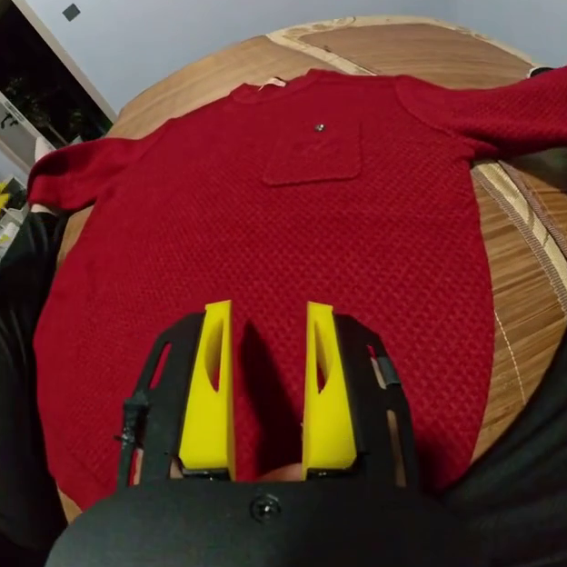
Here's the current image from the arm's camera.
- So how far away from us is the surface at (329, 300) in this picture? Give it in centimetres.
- 20.2 centimetres
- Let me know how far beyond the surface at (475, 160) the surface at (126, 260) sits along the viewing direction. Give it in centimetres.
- 7.7 centimetres
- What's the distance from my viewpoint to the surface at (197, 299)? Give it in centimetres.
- 24.2 centimetres
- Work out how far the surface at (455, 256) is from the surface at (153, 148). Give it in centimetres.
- 58.3 centimetres
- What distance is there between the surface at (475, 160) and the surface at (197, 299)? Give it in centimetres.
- 35.7 centimetres
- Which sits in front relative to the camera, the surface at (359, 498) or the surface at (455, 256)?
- The surface at (359, 498)
